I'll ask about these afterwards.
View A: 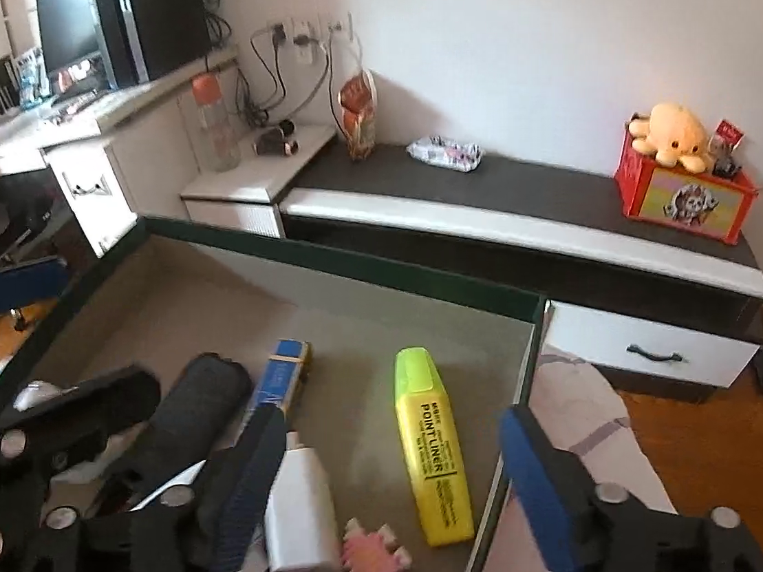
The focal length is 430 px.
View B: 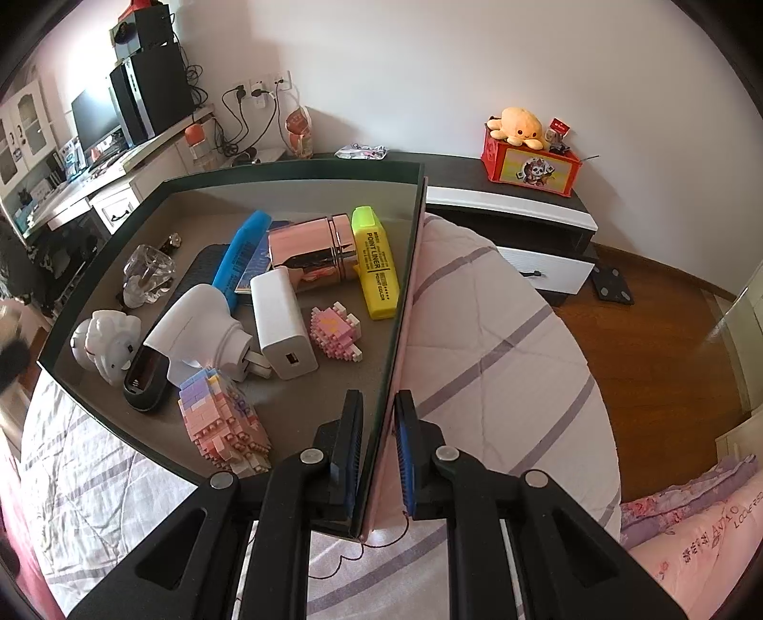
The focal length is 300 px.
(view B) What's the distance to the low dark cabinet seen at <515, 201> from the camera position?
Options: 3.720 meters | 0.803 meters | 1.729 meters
0.803 meters
